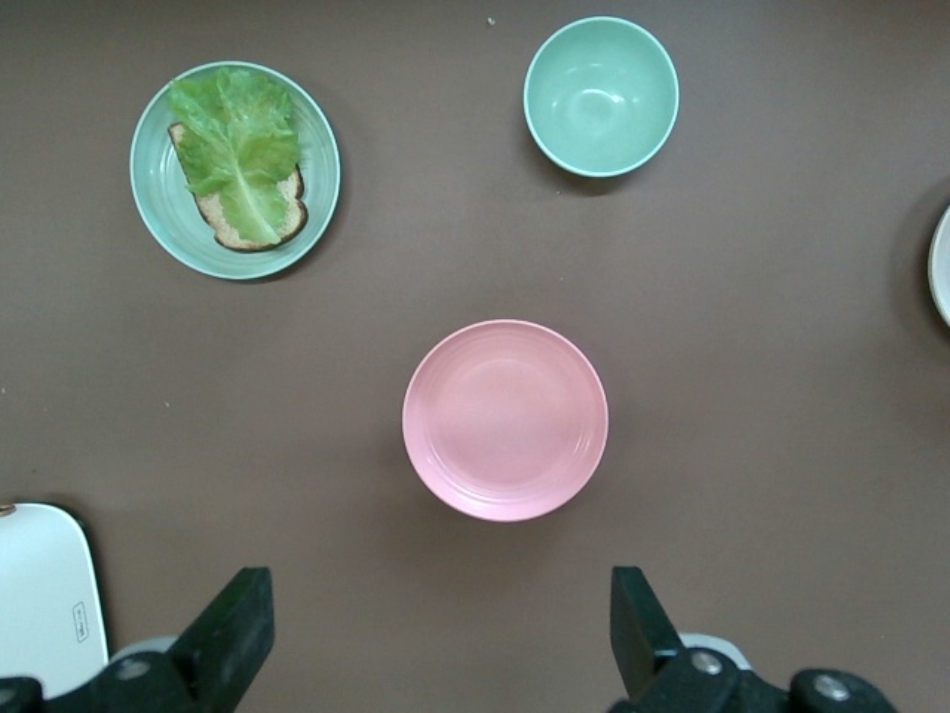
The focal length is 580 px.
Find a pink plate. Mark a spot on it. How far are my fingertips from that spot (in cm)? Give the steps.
Where the fingertips would meet: at (443, 580), depth ≈ 16.4 cm
Pink plate: at (506, 401), depth ≈ 57.2 cm
Forward = object depth - fingertip depth = 57.2 - 16.4 = 40.8 cm
Right of the fingertips ≈ 3.7 cm
Down from the fingertips ≈ -2.4 cm
Distance = sqrt(forward^2 + right^2 + down^2) = sqrt(40.8^2 + 3.7^2 + (-2.4)^2) = 41.0 cm
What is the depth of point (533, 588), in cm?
59.3
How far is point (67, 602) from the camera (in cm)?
55.6
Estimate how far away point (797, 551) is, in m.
0.582
